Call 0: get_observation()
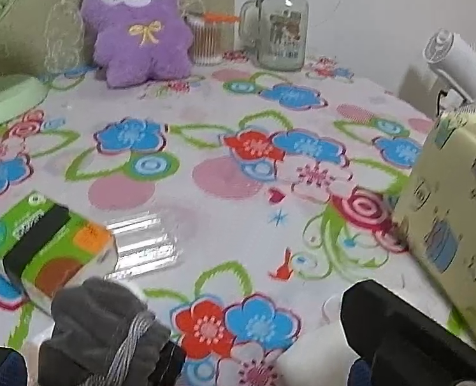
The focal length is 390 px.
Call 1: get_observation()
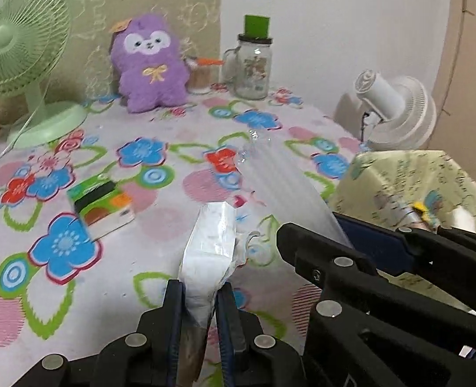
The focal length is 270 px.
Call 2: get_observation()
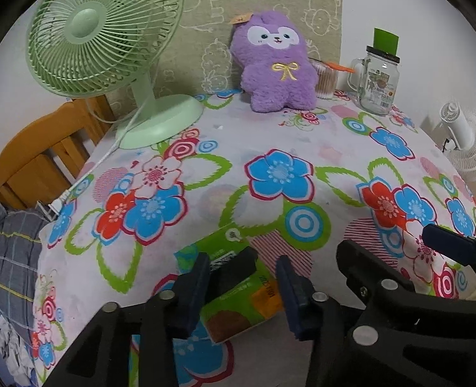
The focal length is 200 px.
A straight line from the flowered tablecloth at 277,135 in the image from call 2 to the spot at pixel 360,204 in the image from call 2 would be 5.6in long.
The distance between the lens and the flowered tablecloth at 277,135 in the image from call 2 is 10.0in.
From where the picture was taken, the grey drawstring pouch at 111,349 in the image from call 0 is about 5.7in away.
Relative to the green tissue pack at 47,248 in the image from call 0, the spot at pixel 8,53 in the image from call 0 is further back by 12.9in.
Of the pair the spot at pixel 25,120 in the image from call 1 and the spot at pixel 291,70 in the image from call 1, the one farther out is the spot at pixel 291,70 in the image from call 1.
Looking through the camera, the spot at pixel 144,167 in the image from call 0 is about 12.9in away.
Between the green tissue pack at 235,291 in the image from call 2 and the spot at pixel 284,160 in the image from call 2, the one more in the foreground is the green tissue pack at 235,291 in the image from call 2.
